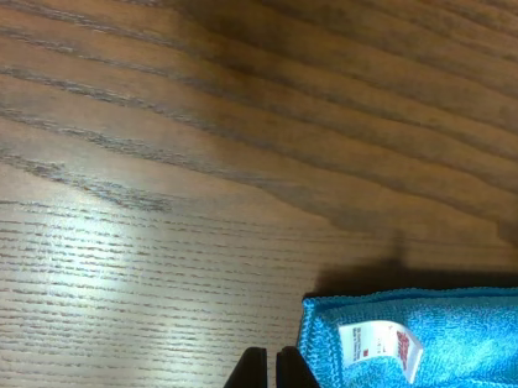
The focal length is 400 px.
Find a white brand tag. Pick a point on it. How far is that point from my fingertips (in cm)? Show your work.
Where the fingertips would meet: at (261, 365), depth ≈ 9.5 cm
White brand tag: at (373, 339), depth ≈ 16.4 cm
Forward = object depth - fingertip depth = 16.4 - 9.5 = 6.9 cm
Right of the fingertips ≈ 4.5 cm
Down from the fingertips ≈ 1.4 cm
Straight-line distance = √(forward² + right² + down²) = √(6.9² + 4.5² + 1.4²) = 8.4 cm
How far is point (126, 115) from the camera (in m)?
0.139
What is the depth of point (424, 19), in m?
0.142
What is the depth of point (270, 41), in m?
0.137
